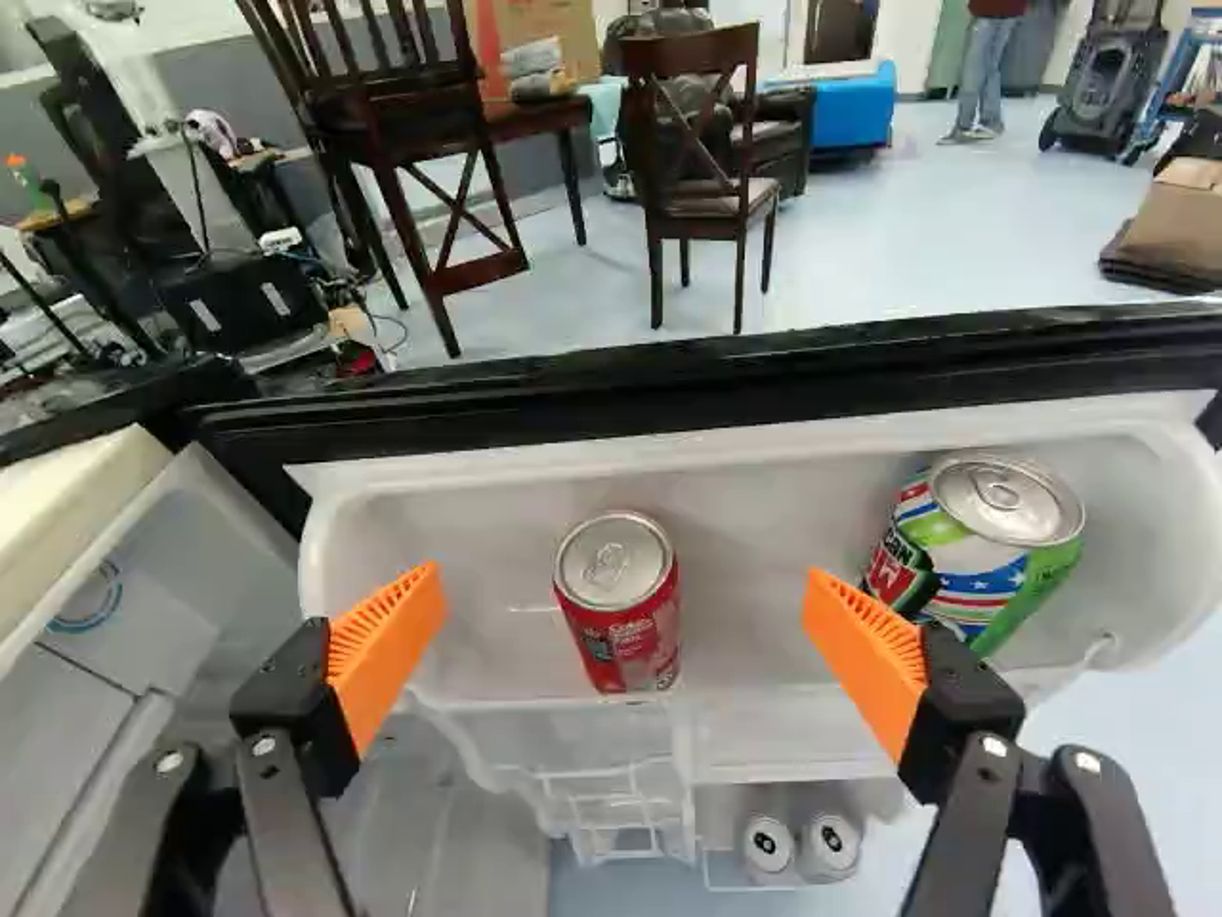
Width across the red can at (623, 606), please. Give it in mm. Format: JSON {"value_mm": 53}
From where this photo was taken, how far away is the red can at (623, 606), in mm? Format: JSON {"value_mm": 185}
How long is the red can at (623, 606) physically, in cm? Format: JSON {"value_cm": 9.4}
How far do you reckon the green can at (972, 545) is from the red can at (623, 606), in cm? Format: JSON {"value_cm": 13.7}
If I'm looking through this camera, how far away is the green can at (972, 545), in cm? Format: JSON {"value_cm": 17.4}
